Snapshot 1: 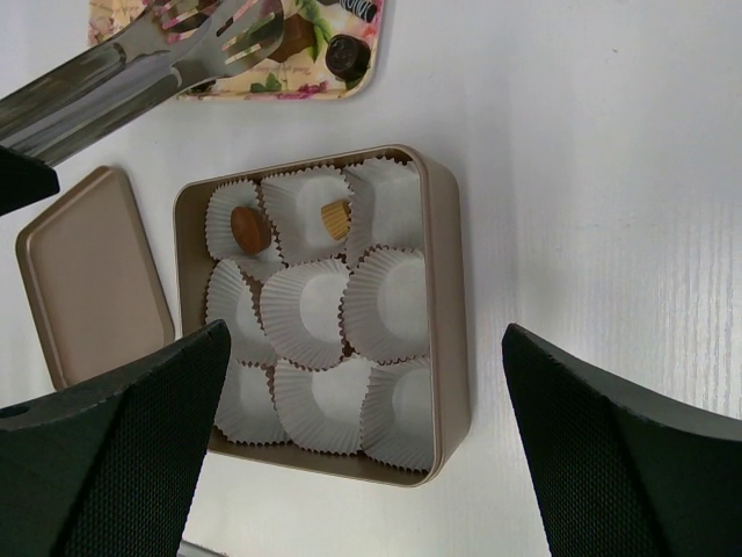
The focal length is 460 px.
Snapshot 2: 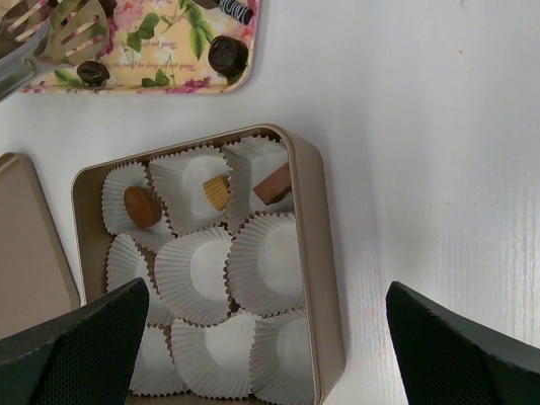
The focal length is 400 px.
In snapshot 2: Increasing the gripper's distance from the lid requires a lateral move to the right.
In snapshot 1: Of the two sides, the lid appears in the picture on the left.
